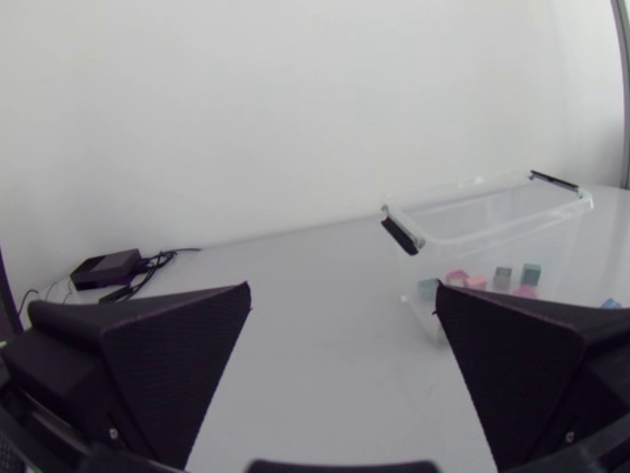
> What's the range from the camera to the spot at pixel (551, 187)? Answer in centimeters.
Its depth is about 35.4 centimeters.
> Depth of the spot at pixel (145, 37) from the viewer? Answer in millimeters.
The camera is 573 millimeters from the spot at pixel (145, 37).
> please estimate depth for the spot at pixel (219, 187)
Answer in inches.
30.1 inches from the camera.
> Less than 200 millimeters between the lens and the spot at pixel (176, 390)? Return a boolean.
True
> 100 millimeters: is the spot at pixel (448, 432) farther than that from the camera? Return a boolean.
True
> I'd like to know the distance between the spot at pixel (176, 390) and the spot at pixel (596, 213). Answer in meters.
I get 0.928 meters.
